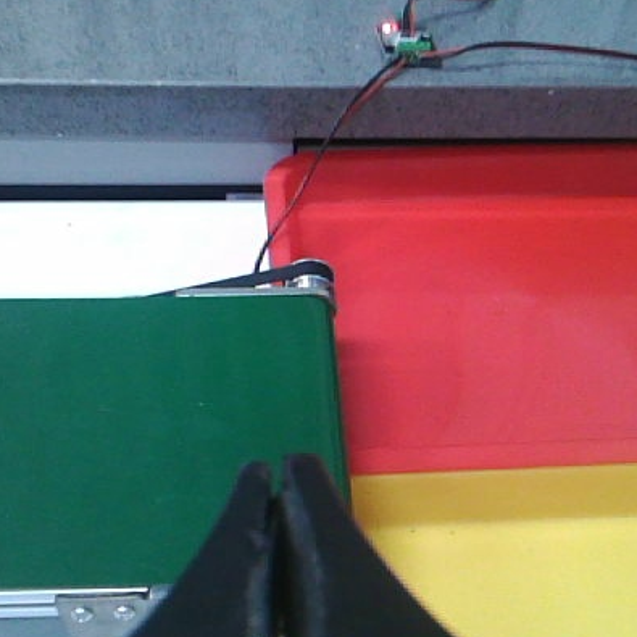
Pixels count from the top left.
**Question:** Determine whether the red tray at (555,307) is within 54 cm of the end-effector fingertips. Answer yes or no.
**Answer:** Yes

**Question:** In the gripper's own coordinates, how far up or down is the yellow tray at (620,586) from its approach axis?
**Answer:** 17.3 cm down

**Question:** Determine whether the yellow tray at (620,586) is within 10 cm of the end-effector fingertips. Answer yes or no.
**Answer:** No

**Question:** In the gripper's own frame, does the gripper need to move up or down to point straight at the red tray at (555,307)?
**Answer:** Down

